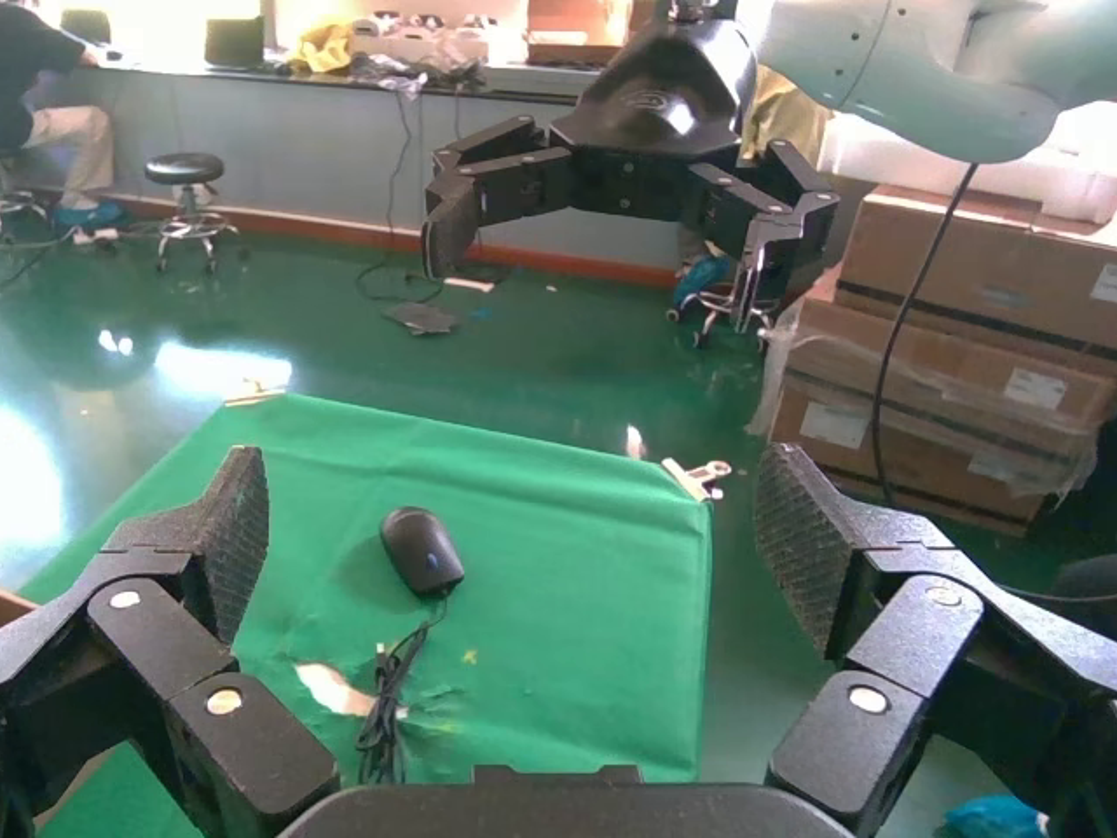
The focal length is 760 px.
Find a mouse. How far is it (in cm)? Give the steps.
Pixel: (423, 549)
Endpoints: (400, 508), (443, 595)
Apparent size = √((443 − 400)² + (595 − 508)²) = 97 px
Actual size ≈ 9.5 cm
Distance from the camera = focal length × actual size / apparent size = 760 × 9.5 / 97 = 74.4 cm
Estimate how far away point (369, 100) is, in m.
3.369
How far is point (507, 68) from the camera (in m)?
3.088
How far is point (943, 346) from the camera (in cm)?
179.5
